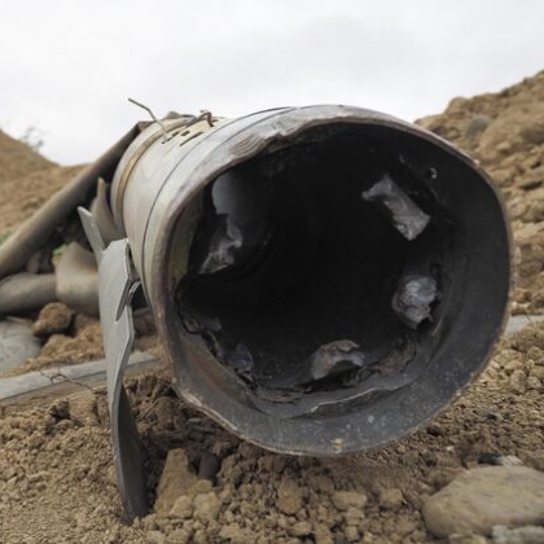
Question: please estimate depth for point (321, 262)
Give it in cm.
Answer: Point (321, 262) sits about 104.6 centimetres away.

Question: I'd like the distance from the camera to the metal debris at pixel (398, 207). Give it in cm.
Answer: Somewhere near 88.5 centimetres.

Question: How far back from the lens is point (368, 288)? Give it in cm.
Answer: Looks like 96.8 centimetres.

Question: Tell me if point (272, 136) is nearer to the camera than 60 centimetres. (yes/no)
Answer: No

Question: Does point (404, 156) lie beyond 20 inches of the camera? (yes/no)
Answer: Yes

